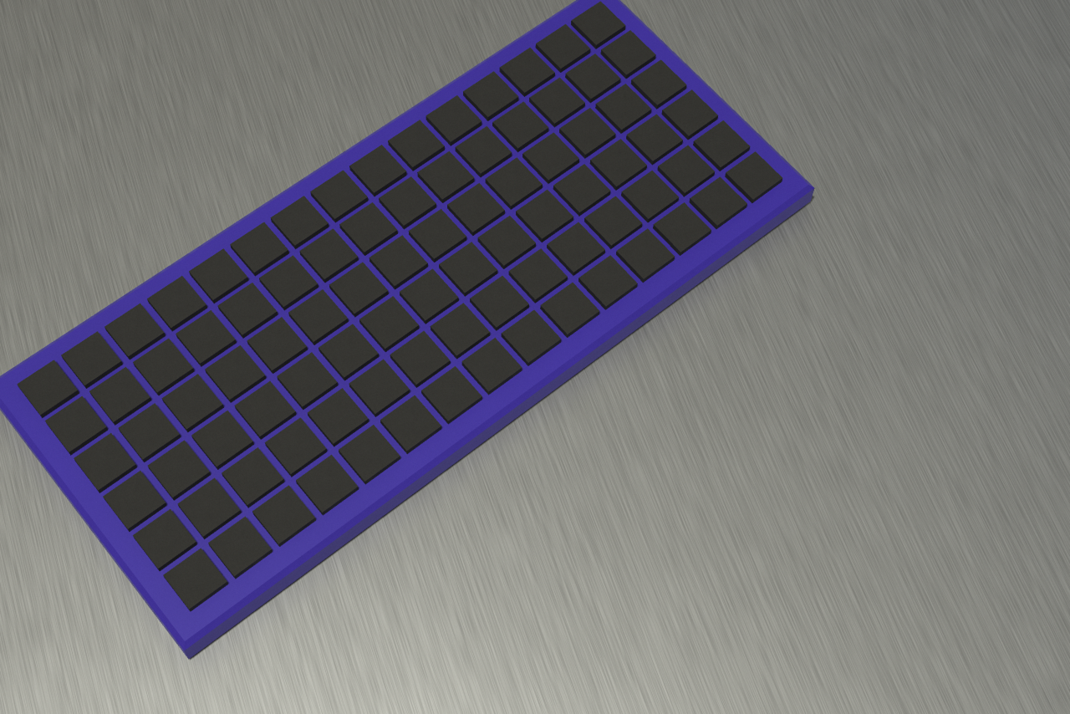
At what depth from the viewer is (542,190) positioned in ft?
2.26

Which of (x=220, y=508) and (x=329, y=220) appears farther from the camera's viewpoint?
(x=329, y=220)

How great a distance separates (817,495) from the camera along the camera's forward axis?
2.130 feet

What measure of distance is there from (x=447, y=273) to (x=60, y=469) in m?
0.16

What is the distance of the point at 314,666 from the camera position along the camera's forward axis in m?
0.62

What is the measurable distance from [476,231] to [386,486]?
111 mm

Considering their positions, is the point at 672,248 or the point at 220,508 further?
the point at 672,248

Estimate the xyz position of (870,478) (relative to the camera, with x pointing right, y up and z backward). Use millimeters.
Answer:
(125, -45, -653)

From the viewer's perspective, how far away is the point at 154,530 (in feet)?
2.03

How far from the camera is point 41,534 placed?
63.5 centimetres

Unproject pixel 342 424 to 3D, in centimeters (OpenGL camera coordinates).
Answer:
(-7.0, -2.5, -63.9)

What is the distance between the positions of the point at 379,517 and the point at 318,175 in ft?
0.47

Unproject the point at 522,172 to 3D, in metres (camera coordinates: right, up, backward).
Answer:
(-0.005, 0.073, -0.689)

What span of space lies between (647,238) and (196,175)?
18.4 centimetres

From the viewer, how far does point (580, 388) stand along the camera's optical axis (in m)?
0.67

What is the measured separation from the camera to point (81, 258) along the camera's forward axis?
687mm

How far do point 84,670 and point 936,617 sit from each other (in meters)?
0.30

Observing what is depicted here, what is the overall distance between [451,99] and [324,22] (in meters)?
0.08

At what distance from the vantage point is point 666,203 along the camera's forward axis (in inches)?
26.95

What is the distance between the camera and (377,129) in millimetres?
717

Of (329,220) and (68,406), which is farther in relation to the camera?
(329,220)
